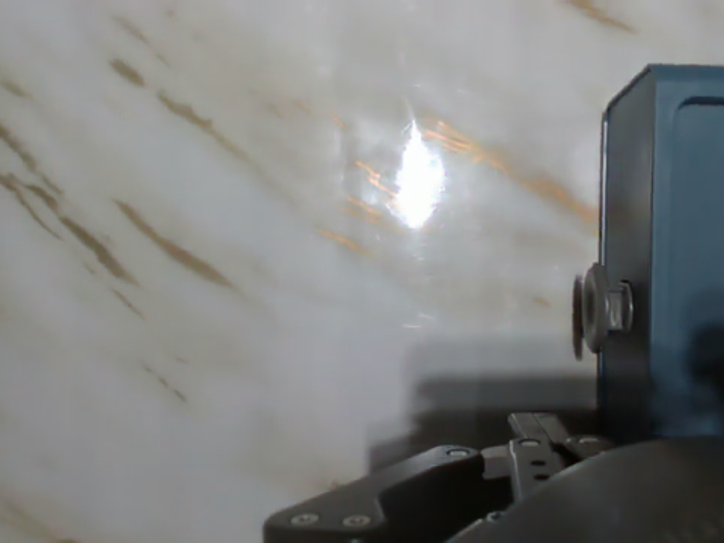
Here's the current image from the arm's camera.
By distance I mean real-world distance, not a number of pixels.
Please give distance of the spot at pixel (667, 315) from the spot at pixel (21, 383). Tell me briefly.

Approximately 12.3 in.

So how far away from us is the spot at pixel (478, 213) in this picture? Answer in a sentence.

Its depth is about 13.5 in.

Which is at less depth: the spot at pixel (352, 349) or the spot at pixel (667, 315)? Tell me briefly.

the spot at pixel (667, 315)

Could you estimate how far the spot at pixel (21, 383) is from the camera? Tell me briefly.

Roughly 14.3 in from the viewpoint.

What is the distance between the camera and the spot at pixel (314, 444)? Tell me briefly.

13.7 in.

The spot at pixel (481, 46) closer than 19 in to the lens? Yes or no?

yes

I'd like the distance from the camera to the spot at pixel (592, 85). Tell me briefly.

Estimated at 13.3 in.

